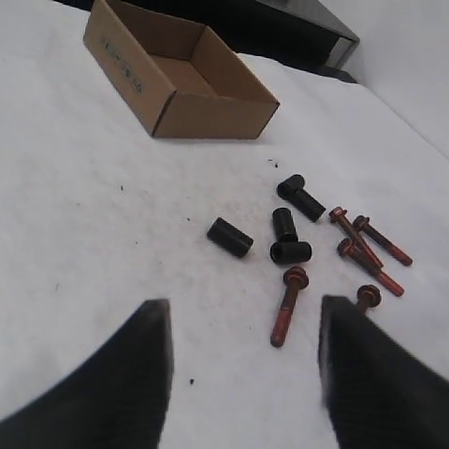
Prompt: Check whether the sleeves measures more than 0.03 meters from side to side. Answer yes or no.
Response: No

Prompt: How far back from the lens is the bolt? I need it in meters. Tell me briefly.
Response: 0.330 meters, roughly.

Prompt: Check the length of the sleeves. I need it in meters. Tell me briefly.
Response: Somewhere around 0.033 meters.

